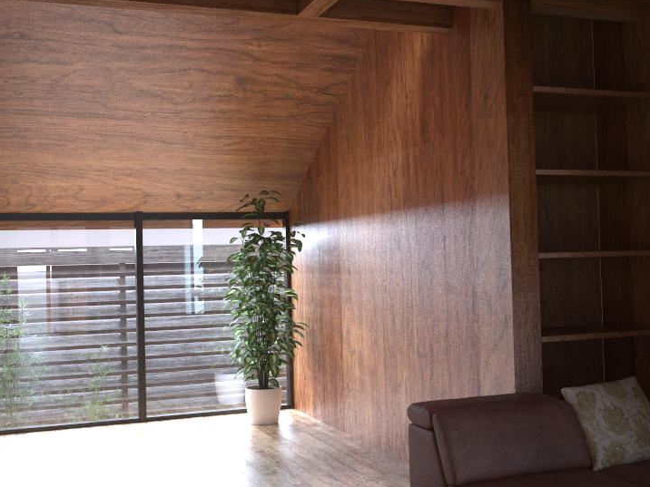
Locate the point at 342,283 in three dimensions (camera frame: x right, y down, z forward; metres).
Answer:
(0.12, 0.27, 5.39)

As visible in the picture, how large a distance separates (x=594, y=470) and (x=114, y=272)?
3.83m

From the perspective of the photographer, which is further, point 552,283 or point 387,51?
point 387,51

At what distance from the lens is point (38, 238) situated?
571 cm

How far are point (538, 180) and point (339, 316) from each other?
1926 millimetres

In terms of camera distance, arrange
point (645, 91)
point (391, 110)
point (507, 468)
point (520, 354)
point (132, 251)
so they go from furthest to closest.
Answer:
1. point (132, 251)
2. point (391, 110)
3. point (645, 91)
4. point (520, 354)
5. point (507, 468)

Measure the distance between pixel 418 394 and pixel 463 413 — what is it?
4.31ft

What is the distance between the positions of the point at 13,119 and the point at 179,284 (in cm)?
180

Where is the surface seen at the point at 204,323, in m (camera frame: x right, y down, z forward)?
(-0.92, 0.61, 6.14)

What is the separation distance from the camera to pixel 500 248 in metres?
3.67

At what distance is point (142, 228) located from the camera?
19.5 feet

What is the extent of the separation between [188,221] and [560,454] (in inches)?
145

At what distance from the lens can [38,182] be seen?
5416mm

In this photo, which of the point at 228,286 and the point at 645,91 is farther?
the point at 228,286

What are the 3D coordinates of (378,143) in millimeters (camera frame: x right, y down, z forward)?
(318, -600, 4848)

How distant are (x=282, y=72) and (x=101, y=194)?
1.64 metres

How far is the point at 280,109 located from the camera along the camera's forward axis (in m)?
5.32

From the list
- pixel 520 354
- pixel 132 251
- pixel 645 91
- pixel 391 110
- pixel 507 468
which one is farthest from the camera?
pixel 132 251

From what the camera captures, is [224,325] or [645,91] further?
[224,325]

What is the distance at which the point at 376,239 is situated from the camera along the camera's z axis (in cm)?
489

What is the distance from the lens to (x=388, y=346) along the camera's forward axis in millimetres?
4763

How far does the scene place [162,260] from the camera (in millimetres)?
6032

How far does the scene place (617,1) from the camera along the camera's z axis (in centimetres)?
389
